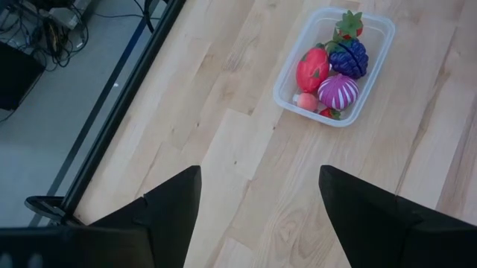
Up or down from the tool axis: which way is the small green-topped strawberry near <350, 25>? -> It's up.
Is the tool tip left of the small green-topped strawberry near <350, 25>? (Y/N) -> Y
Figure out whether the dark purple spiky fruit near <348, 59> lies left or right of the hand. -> Right, judging by the image.
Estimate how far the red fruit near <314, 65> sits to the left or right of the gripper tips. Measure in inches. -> 4 inches to the right, more or less.
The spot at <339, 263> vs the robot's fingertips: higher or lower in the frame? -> In the frame, the spot at <339, 263> appears lower than the robot's fingertips.
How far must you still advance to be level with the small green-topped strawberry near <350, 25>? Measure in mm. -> About 267 millimetres along the axis.
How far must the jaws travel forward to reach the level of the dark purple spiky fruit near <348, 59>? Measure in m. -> Roughly 0.25 metres ahead of the tips.
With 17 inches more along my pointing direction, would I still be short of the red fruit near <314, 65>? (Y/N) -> N
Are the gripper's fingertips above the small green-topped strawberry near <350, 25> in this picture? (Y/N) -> N.
